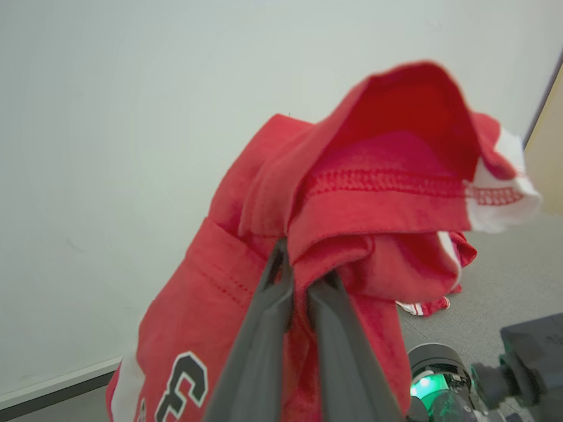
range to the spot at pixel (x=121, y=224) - 50 cm
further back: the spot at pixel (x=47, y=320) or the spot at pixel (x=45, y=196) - the spot at pixel (x=47, y=320)
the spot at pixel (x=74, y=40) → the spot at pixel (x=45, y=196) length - 22 cm
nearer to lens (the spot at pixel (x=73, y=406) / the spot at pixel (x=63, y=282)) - the spot at pixel (x=63, y=282)
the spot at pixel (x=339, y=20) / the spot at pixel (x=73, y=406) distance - 97 cm
